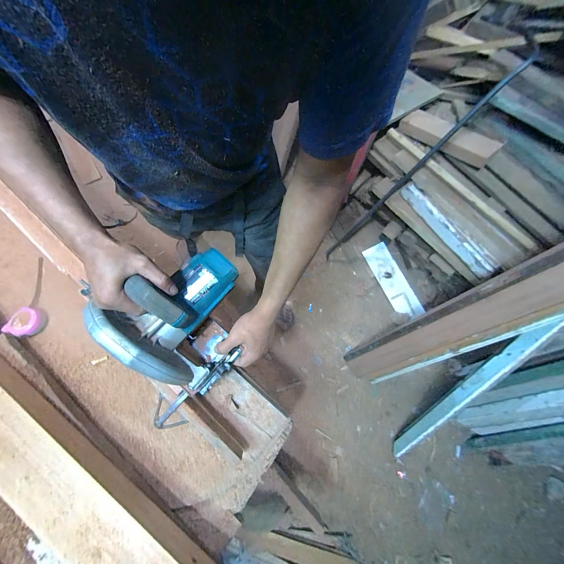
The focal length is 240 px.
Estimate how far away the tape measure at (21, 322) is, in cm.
55.8
